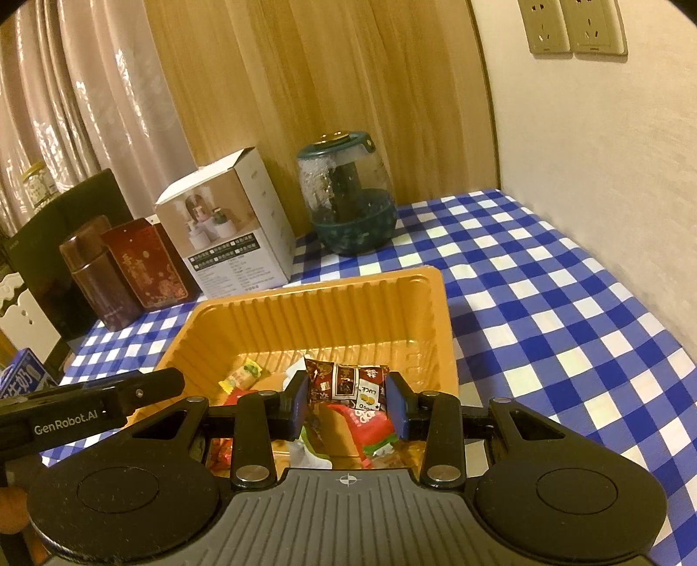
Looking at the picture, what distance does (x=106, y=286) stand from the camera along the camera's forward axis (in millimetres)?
455

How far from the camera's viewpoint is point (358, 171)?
395 mm

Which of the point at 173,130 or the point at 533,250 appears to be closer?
the point at 533,250

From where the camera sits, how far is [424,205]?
543mm

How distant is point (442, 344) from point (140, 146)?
1537mm

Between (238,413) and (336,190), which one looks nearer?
(238,413)

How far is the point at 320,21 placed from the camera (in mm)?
355

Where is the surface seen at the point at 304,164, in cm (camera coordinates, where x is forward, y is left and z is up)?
(39.7, 5.7, 17.8)

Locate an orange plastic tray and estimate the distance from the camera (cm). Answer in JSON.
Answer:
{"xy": [314, 292], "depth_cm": 31.4}

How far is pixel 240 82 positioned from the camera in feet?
1.31

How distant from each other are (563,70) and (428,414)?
0.41 meters

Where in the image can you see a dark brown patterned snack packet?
(346, 383)

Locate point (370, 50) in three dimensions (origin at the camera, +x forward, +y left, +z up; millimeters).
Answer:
(391, -34, 386)

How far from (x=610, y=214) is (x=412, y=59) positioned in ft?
1.21

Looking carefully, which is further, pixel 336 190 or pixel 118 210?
pixel 118 210

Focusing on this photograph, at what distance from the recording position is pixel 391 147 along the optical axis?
0.49 m

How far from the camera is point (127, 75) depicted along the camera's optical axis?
903 millimetres

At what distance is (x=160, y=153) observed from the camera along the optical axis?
1.16 m

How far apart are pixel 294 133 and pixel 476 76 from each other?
0.32 meters
